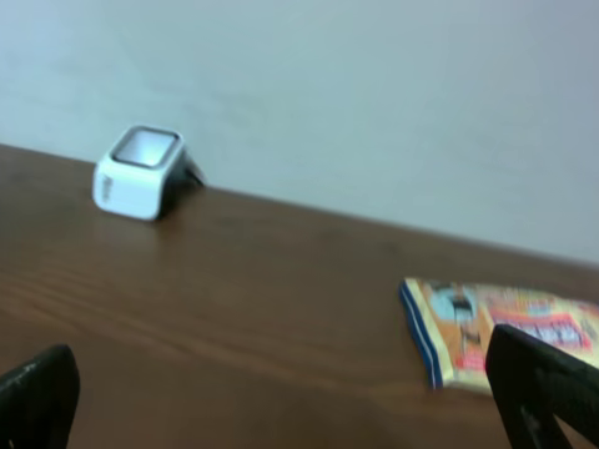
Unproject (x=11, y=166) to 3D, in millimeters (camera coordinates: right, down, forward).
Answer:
(-429, -87, 570)

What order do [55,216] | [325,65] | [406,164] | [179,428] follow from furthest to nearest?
[406,164], [325,65], [55,216], [179,428]

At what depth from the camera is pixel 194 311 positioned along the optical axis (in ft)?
1.222

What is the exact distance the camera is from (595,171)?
0.575m

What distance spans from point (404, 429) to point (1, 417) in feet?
0.979

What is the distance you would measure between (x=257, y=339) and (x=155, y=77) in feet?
1.355

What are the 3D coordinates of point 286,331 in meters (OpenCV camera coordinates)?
(-0.013, 0.099, 0.375)

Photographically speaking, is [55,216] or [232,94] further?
[232,94]

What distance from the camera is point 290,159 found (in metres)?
0.601

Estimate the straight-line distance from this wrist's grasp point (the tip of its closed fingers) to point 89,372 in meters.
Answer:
0.260

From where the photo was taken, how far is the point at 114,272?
0.400 metres

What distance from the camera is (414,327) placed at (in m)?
0.398

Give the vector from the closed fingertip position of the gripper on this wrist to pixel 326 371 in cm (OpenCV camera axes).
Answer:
(2.9, 8.8, 24.7)

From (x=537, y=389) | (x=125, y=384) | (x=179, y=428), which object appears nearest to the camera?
(x=537, y=389)

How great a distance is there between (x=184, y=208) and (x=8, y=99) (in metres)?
0.352

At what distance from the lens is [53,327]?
322 mm

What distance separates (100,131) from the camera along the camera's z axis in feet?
1.998

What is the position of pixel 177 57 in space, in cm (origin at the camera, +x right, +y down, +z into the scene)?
(-17.0, -23.3, 55.1)

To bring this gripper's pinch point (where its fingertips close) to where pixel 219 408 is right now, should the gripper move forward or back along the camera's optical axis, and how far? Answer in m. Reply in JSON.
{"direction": "forward", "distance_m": 0.194}

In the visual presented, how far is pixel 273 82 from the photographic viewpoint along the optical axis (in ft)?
1.822

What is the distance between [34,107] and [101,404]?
1.748 feet

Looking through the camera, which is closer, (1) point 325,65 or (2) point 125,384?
(2) point 125,384

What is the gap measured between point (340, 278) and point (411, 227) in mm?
209

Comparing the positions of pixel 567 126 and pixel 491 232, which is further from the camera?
pixel 491 232

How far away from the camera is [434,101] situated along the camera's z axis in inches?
21.64

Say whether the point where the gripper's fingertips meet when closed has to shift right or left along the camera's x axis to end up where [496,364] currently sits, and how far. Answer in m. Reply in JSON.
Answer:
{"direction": "right", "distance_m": 0.051}

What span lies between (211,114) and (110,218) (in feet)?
0.687
